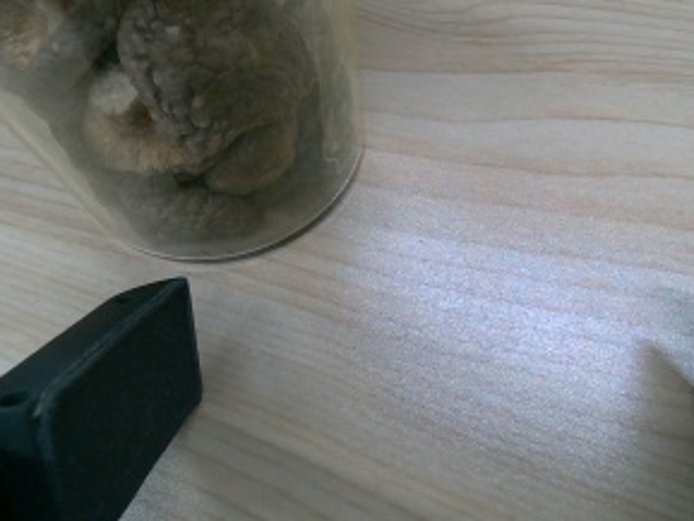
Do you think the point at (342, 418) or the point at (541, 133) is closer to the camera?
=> point at (342, 418)
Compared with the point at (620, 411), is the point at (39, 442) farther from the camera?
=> nope
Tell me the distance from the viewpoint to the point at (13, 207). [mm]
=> 123
